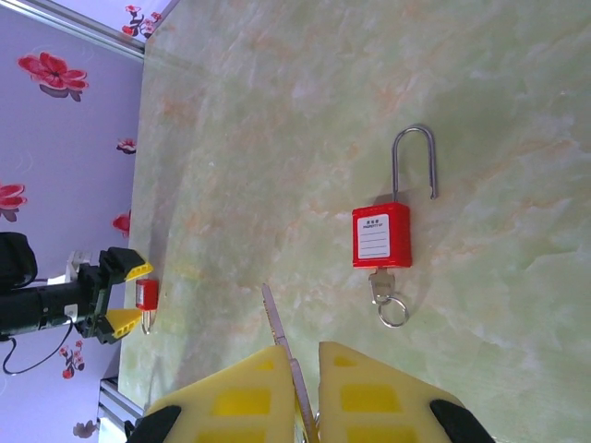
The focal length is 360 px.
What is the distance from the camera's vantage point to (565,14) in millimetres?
205

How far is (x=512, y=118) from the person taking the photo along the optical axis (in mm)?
220

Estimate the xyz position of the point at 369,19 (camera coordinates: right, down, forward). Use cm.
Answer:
(6.3, -17.7, 31.2)

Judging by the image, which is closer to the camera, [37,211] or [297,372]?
[297,372]

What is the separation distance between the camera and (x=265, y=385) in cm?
7.1

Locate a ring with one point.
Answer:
(402, 307)

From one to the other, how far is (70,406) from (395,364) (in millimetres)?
704

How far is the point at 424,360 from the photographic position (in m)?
0.24

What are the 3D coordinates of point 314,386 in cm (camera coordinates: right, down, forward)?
(0.3, 3.2, 6.9)

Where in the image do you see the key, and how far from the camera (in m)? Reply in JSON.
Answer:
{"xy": [279, 337], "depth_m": 0.096}

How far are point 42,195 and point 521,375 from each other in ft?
2.62

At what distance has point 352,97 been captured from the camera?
0.32 metres

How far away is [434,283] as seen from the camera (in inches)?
9.58

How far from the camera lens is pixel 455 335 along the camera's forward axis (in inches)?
9.02

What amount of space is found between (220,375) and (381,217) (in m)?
0.20

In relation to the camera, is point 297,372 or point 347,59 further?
point 347,59

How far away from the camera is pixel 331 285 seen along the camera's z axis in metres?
0.31

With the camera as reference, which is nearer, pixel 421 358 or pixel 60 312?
pixel 421 358

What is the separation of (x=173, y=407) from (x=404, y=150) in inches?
9.79
